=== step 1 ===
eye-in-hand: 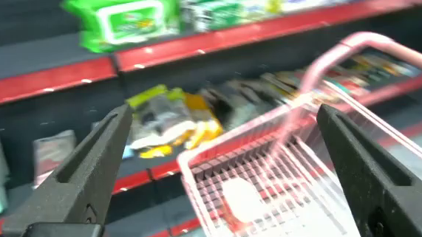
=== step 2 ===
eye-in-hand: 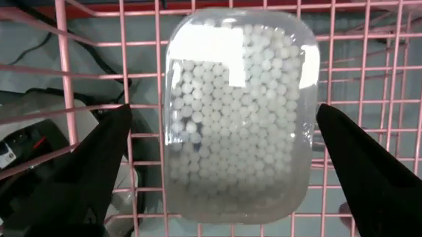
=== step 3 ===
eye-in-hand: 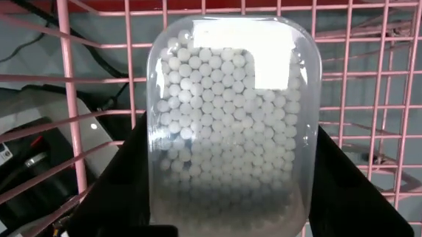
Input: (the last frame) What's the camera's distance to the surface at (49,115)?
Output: 0.561 meters
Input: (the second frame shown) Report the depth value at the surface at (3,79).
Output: 0.848 meters
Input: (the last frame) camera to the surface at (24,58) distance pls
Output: 0.806 meters
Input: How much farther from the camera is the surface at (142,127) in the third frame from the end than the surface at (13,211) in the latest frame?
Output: 0.249 meters
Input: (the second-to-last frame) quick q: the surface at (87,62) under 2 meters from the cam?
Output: Yes
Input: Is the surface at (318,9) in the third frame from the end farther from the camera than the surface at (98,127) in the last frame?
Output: Yes
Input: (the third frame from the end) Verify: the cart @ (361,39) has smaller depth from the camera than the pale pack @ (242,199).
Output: No
